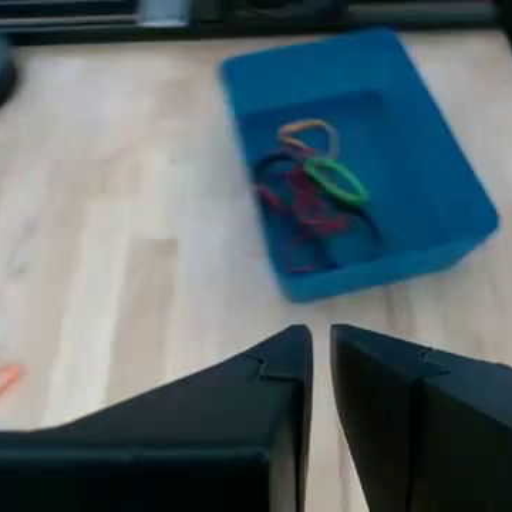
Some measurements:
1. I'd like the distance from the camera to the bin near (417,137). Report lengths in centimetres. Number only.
47
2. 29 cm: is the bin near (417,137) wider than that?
nope
